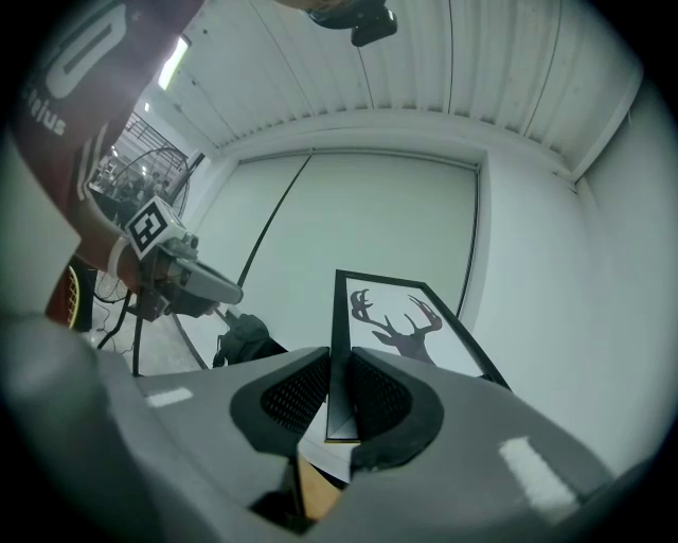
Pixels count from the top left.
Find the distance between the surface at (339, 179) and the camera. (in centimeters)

approximately 148 cm

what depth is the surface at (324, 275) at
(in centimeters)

approximately 120 cm

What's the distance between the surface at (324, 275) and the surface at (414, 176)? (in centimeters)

approximately 118 cm

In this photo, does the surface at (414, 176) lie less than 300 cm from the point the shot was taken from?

yes

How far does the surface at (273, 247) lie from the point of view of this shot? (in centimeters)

approximately 144 cm

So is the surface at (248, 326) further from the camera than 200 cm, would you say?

no

